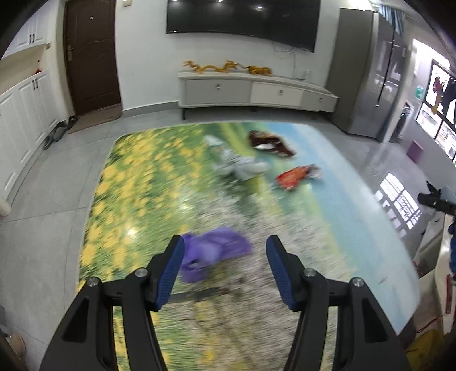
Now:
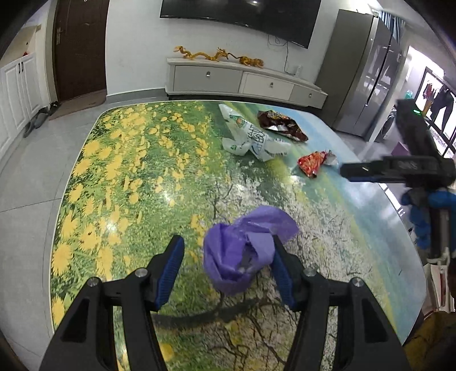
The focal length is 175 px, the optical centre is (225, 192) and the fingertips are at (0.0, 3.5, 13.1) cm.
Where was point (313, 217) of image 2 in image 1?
[284, 226]
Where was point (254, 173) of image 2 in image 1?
[237, 190]
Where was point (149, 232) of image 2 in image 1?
[150, 236]
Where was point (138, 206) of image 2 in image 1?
[144, 218]
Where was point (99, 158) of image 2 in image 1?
[116, 180]
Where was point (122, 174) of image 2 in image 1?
[134, 194]
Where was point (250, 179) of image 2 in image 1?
[233, 195]
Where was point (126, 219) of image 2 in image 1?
[136, 227]
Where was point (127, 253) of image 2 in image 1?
[134, 251]
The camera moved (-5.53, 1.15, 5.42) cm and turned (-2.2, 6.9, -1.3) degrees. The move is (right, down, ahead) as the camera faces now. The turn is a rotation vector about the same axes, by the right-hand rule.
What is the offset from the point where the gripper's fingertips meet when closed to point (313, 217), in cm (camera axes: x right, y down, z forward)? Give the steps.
In image 1: (284, 226)
Lens distortion: too large to triangulate
Estimated depth ≈ 19.8 cm
Right of the camera ≈ 11.0 cm
Down from the camera ≈ 3.1 cm
From the fingertips = (right, down, depth) − fingertips = (11.0, 3.1, 19.8) − (0.0, 3.5, 13.1) = (11.0, -0.4, 6.7) cm
Between the fingers? no
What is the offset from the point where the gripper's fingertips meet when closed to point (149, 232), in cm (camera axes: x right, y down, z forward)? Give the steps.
In image 1: (150, 236)
Lens distortion: too large to triangulate
Estimated depth ≈ 15.1 cm
Right of the camera ≈ -7.2 cm
Down from the camera ≈ 3.8 cm
From the fingertips = (right, down, depth) − fingertips = (-7.2, 3.8, 15.1) − (0.0, 3.5, 13.1) = (-7.2, 0.3, 2.0) cm
Between the fingers? no
